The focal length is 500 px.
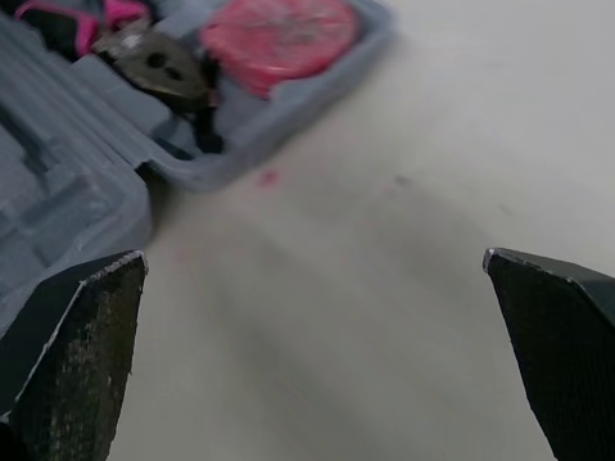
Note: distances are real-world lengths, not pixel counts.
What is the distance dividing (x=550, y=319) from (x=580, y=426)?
0.053 feet

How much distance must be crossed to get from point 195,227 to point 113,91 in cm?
6.7

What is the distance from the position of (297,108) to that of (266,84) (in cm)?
1.9

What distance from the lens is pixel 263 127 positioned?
187 millimetres

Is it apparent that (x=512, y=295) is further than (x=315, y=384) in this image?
No

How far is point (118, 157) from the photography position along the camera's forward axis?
6.87 inches

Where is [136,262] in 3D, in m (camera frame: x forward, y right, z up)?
(0.096, -0.033, -0.006)

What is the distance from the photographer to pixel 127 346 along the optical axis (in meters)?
0.088

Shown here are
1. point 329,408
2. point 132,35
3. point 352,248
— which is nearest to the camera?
point 329,408

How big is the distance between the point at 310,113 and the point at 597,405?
15.4cm

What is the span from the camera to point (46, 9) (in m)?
0.215

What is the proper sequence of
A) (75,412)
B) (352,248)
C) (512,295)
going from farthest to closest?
(352,248)
(512,295)
(75,412)

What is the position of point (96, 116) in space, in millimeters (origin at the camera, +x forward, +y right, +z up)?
(187, -81, 44)

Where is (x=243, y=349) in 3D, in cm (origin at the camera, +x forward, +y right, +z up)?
(15.3, -2.0, -3.7)

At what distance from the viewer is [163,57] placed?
0.680ft

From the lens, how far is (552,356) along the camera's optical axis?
3.20 inches

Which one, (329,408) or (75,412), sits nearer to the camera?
(75,412)

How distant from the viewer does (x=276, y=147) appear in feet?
0.658

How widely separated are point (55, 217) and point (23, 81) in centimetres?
6.8

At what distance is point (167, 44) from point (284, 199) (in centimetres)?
8.8

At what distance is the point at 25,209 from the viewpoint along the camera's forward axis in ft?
0.552

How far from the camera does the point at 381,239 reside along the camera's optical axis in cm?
17.8

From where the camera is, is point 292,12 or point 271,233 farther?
point 292,12
